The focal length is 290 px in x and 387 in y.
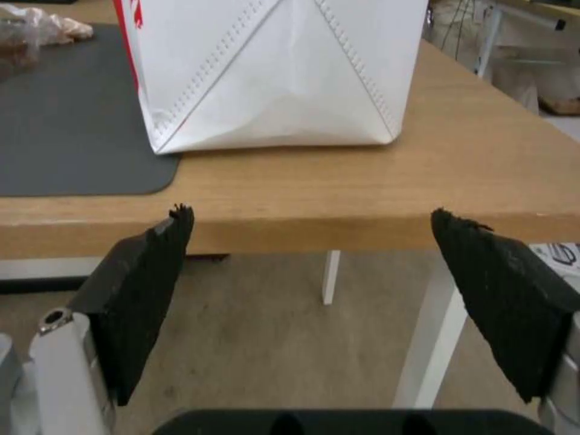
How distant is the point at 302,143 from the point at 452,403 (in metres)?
0.934

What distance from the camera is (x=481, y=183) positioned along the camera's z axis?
24.0 cm

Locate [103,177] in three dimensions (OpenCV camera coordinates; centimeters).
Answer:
(-14.4, -2.3, 22.4)

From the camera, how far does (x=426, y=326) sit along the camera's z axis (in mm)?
395

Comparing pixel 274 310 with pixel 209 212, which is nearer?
pixel 209 212

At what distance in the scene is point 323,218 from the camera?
0.205 metres

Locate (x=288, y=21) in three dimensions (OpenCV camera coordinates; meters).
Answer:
(-0.002, -0.097, 0.194)

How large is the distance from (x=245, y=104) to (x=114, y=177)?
0.361ft

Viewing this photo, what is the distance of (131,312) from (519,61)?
1672 millimetres

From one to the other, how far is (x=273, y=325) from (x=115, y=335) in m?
0.971

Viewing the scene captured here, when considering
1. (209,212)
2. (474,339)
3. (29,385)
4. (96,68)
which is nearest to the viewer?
(29,385)

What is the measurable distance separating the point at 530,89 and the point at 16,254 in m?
1.810

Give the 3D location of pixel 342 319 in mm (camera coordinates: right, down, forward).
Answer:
(184, 275, 1052)

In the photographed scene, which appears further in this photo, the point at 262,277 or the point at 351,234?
the point at 262,277

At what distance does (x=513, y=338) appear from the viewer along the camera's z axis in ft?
0.278

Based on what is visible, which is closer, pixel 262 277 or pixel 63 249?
pixel 63 249

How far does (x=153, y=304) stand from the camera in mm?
97

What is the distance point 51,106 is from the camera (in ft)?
0.953

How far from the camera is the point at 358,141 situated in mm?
248

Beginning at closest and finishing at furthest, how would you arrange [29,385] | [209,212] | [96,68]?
[29,385] → [209,212] → [96,68]

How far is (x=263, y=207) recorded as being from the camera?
20.7cm

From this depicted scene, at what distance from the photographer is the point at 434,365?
1.301ft

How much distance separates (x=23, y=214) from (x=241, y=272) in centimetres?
98.7
